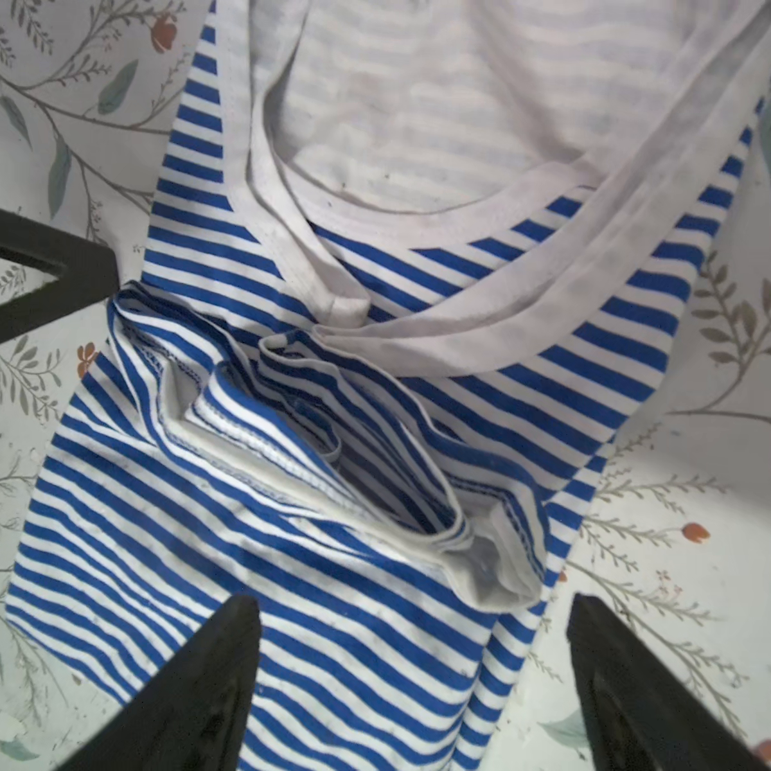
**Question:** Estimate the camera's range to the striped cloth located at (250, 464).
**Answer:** 0.140 m

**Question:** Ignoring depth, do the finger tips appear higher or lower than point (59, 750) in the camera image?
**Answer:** higher

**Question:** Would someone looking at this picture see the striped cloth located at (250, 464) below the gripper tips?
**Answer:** no

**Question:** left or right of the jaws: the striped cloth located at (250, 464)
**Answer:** left

